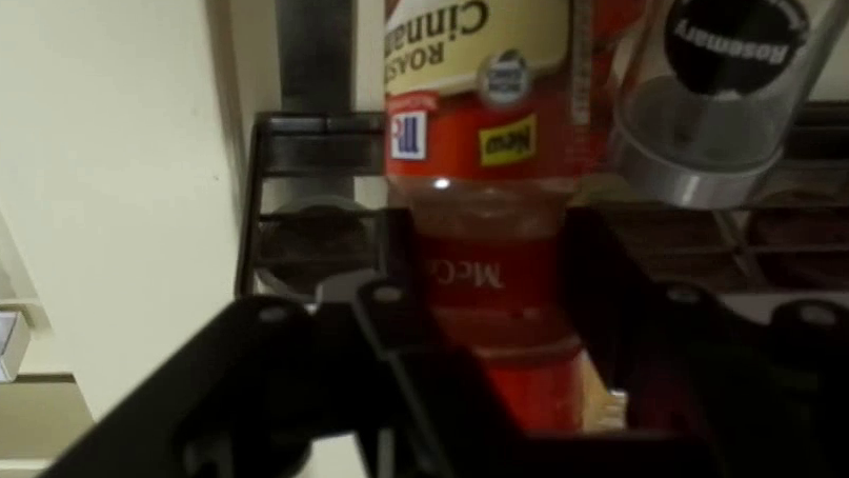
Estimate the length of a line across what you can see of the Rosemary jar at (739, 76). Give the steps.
Real size ≈ 4.0 cm
Endpoints: (644, 28), (797, 106)
Apparent size = √((797 - 644)² + (106 - 28)²) = 172 px
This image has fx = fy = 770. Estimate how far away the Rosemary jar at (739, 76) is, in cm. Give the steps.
Distance from the camera = focal length × real size / apparent size = 770 × 4.0 / 172 = 17.9 cm
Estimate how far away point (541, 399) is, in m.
0.157
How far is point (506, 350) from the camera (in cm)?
15.6
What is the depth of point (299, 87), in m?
0.273
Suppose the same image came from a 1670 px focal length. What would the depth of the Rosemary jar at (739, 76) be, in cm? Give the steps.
Distance from the camera = focal length × real size / apparent size = 1670 × 4.0 / 172 = 38.8 cm
